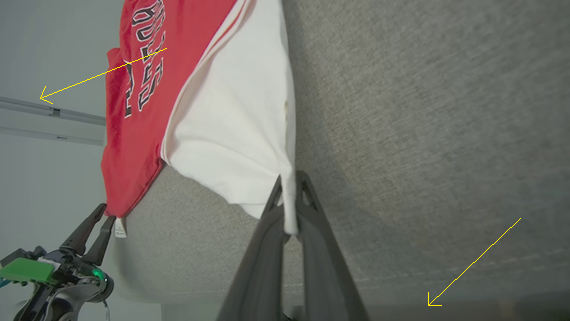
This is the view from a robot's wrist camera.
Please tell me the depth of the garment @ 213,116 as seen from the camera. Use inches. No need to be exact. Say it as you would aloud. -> six inches
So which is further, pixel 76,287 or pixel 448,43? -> pixel 76,287
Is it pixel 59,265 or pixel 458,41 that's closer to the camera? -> pixel 458,41
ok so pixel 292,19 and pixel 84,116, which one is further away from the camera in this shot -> pixel 84,116
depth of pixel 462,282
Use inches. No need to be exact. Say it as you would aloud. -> three inches
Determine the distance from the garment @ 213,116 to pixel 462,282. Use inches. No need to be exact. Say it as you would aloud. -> six inches
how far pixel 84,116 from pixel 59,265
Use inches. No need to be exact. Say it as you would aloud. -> thirty-six inches
